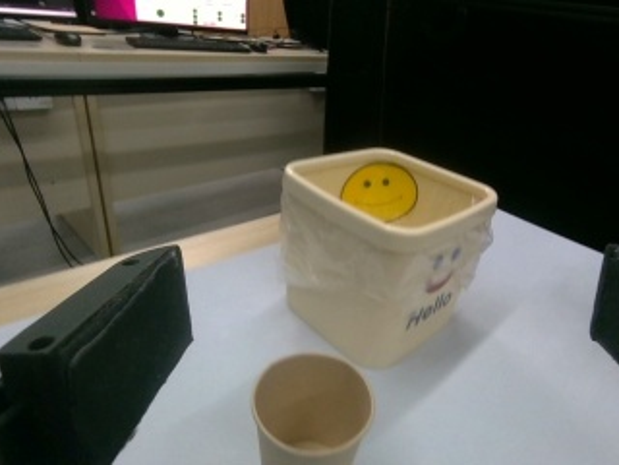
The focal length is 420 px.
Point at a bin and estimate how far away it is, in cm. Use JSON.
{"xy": [378, 274], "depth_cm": 32.3}
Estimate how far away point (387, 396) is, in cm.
35.7
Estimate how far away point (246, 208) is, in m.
1.932
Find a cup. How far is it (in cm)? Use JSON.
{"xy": [312, 400], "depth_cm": 29.2}
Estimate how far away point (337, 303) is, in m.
0.373
